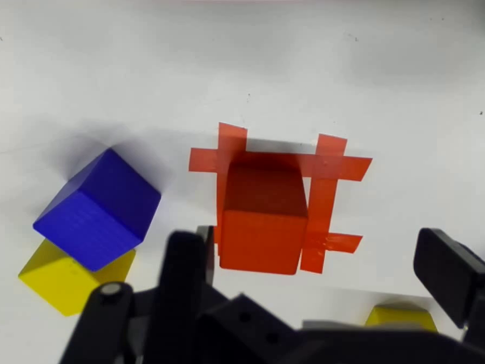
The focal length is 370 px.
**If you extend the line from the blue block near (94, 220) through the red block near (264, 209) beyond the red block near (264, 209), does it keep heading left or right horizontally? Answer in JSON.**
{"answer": "right"}

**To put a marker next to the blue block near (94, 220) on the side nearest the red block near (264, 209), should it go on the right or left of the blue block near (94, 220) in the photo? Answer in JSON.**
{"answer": "right"}

